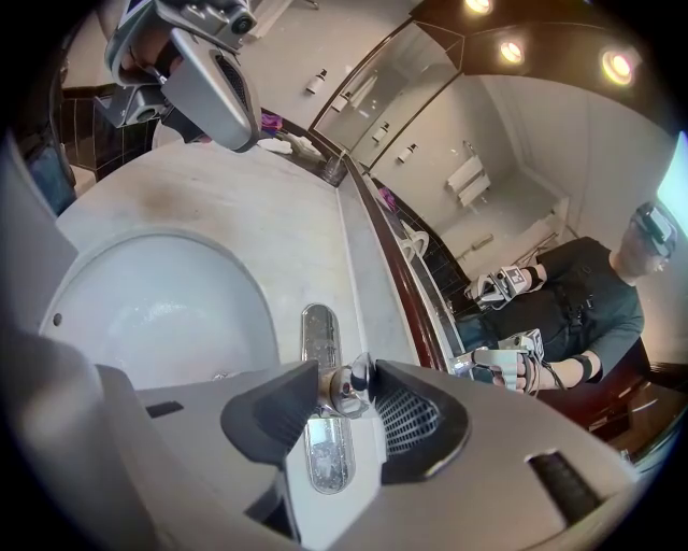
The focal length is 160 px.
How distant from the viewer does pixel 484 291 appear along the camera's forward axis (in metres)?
0.365

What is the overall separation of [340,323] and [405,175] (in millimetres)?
1374

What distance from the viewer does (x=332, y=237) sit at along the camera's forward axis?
0.436 metres

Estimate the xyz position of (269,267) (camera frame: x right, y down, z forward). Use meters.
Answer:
(-0.129, -0.019, 0.263)

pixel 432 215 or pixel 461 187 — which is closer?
pixel 461 187

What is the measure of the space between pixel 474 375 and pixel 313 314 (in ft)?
2.355

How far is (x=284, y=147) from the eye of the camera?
0.595 m

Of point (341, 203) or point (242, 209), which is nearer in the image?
point (242, 209)

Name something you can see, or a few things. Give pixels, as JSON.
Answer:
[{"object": "faucet handle", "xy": [350, 379]}]

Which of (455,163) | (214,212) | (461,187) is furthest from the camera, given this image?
(461,187)

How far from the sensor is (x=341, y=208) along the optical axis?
578 millimetres

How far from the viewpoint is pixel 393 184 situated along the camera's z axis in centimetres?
123.1

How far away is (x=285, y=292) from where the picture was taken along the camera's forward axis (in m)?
0.255

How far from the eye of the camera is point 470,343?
581 millimetres

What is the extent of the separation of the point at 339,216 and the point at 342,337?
0.415 m

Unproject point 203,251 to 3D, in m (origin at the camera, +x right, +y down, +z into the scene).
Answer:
(-0.219, -0.042, 0.204)

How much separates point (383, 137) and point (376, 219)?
3.523ft

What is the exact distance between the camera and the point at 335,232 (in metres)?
0.461
